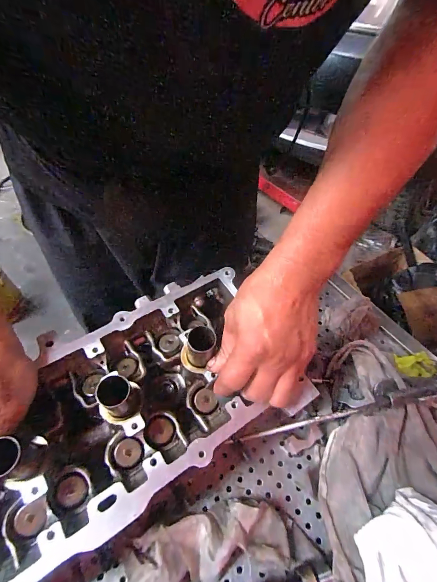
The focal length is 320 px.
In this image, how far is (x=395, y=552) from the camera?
0.269 metres

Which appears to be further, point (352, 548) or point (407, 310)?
point (407, 310)

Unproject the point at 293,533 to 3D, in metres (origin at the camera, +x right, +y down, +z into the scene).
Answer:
(0.080, 0.260, 0.331)

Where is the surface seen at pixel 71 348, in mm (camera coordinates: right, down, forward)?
(-144, 57, 319)

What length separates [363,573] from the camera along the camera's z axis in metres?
0.273

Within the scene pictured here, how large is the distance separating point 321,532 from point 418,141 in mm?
388

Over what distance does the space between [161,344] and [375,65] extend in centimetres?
31.4

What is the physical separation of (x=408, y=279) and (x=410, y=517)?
3.453 feet

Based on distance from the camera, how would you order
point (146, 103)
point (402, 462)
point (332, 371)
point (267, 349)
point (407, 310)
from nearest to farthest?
point (267, 349) < point (402, 462) < point (146, 103) < point (332, 371) < point (407, 310)

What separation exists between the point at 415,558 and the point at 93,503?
27.4 cm

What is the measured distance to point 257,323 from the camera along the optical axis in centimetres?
25.5

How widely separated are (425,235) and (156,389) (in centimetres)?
122.3

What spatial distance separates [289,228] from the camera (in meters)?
0.270

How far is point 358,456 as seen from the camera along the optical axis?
13.16 inches

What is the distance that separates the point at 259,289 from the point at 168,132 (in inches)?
10.27

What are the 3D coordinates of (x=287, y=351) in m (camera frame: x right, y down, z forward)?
(0.057, 0.051, 0.259)

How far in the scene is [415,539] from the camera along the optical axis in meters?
0.263

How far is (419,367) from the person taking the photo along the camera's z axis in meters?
0.428

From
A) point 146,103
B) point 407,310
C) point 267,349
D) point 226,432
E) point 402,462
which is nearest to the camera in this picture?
point 267,349

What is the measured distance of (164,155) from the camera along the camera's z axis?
1.365 ft

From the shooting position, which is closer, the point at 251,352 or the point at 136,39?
the point at 251,352

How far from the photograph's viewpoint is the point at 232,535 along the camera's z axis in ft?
0.949

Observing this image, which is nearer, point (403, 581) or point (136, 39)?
point (403, 581)
